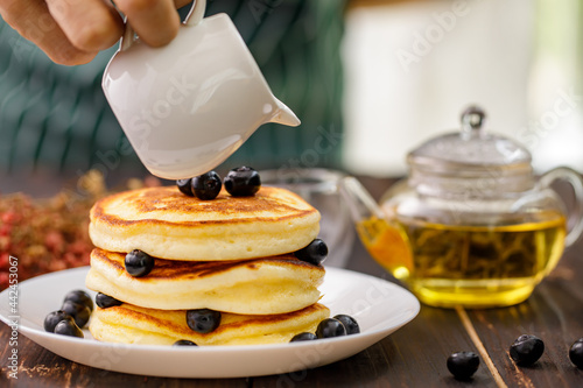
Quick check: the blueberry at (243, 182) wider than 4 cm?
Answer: No
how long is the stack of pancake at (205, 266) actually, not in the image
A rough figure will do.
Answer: About 11 cm
